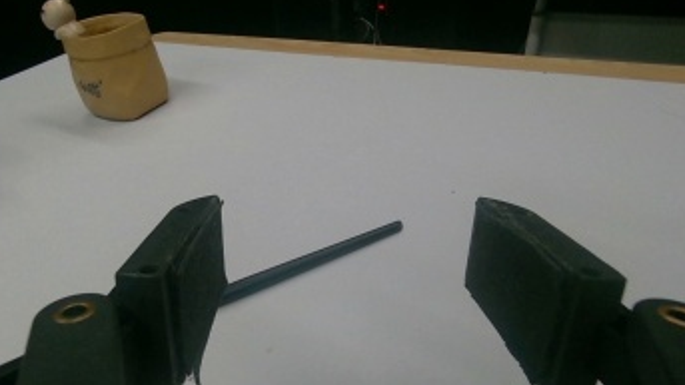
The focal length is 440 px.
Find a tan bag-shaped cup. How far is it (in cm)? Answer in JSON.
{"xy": [114, 58], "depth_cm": 36.3}
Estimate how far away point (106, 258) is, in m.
0.244
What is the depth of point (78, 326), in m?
0.064
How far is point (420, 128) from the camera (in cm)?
31.4
